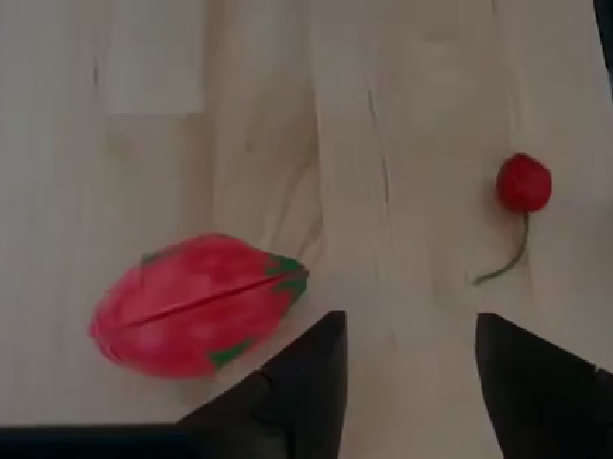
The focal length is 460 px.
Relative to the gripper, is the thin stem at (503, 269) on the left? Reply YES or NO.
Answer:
NO
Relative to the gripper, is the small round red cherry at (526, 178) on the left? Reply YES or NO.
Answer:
NO
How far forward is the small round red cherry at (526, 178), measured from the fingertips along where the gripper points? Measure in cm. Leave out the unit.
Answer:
10.1
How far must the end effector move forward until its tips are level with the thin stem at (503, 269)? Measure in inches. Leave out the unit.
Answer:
3.9
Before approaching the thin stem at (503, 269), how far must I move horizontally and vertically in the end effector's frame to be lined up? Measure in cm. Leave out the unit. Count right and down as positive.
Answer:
(5.1, 2.1)
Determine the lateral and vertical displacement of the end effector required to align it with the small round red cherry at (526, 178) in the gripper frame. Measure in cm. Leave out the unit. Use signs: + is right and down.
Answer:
(5.7, -2.0)
